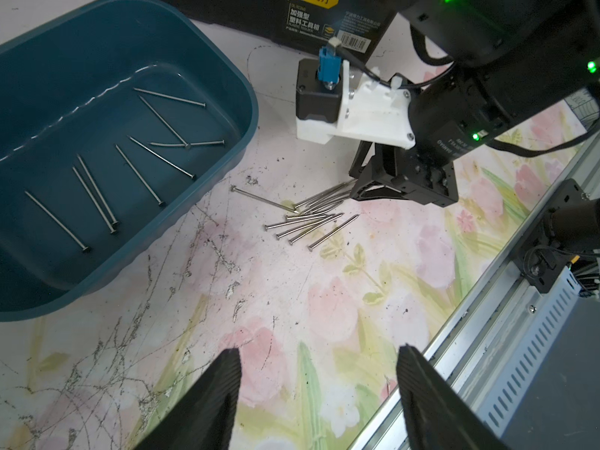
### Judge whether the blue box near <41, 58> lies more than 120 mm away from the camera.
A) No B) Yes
B) Yes

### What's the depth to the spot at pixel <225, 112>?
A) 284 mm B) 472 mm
A) 284 mm

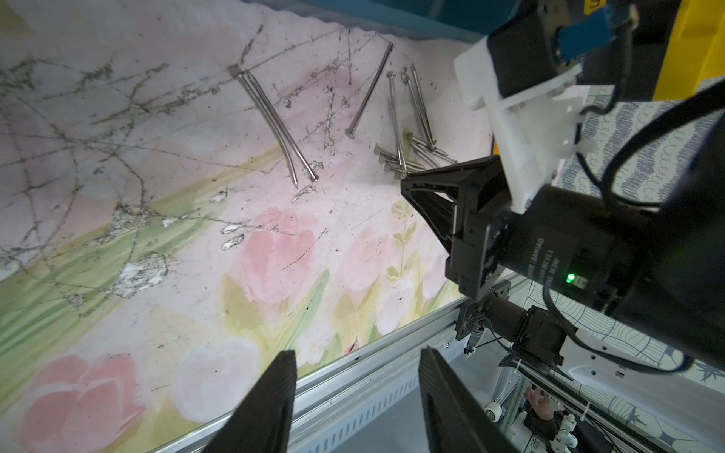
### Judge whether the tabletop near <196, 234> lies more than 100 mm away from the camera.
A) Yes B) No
A) Yes

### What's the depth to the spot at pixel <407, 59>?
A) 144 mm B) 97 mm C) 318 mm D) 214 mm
D) 214 mm

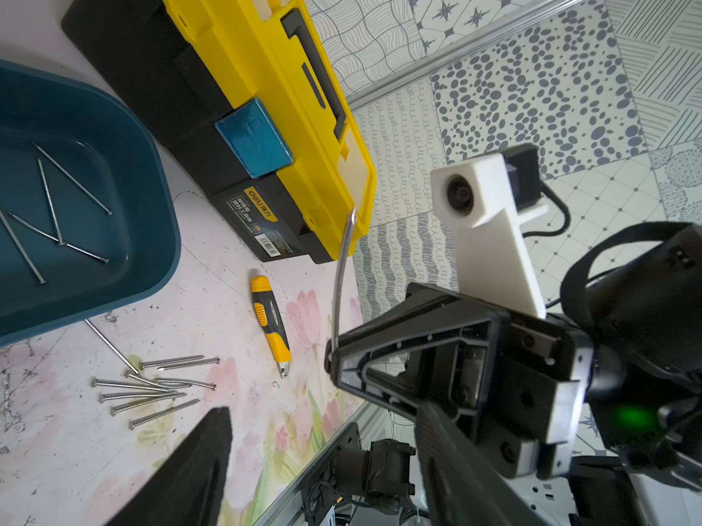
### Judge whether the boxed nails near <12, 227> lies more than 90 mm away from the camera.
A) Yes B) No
A) Yes

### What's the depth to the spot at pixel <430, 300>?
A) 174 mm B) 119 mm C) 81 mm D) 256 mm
A) 174 mm

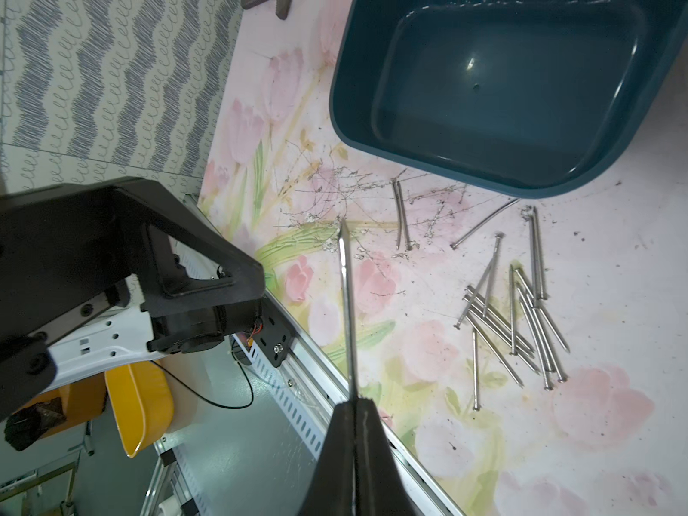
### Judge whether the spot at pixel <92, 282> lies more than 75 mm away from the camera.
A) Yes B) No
A) Yes

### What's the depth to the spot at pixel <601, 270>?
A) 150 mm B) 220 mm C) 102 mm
B) 220 mm

